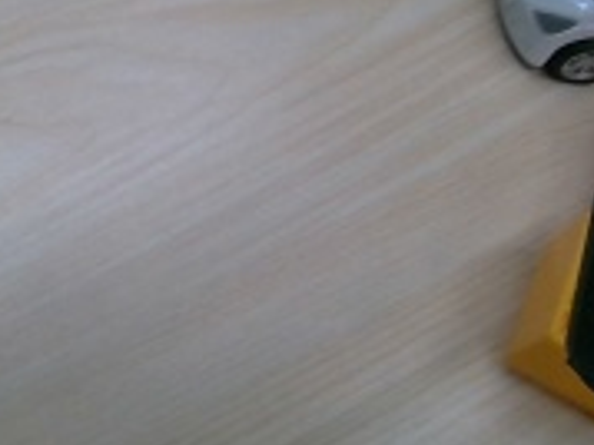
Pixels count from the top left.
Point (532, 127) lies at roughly 7.6 inches from the camera.
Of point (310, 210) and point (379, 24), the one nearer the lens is point (310, 210).
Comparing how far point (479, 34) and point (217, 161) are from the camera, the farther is point (479, 34).
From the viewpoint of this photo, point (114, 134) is 6.6 inches away.
